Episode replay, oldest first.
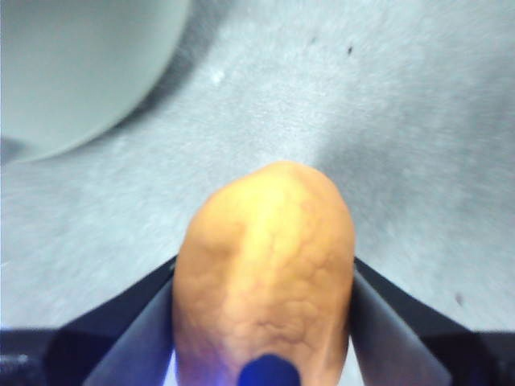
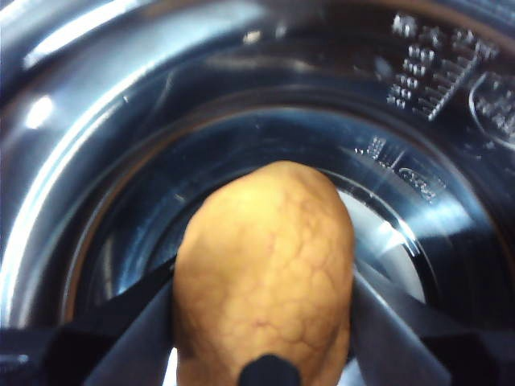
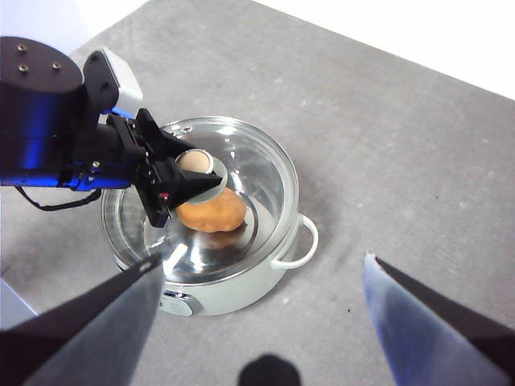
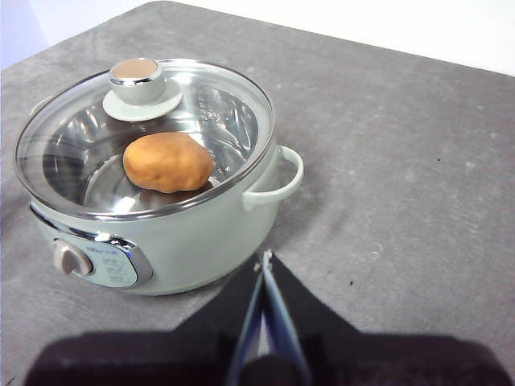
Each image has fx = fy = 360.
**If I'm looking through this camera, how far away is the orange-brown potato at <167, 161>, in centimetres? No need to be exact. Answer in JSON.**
{"value_cm": 37}

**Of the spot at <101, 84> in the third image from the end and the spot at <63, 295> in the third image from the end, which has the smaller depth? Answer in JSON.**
{"value": "spot at <101, 84> in the third image from the end"}

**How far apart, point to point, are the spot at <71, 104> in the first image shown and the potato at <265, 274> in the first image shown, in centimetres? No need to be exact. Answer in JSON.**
{"value_cm": 16}

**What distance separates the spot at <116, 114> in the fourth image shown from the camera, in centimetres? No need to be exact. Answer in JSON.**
{"value_cm": 31}

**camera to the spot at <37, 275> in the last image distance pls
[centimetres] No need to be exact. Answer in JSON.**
{"value_cm": 40}

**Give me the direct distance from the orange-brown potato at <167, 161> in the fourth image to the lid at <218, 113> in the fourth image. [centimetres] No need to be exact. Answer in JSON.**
{"value_cm": 10}

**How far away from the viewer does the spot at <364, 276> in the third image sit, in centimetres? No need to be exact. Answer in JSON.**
{"value_cm": 12}

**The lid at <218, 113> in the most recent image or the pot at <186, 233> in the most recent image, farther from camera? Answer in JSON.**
{"value": "lid"}

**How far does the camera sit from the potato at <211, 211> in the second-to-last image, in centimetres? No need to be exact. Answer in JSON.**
{"value_cm": 47}

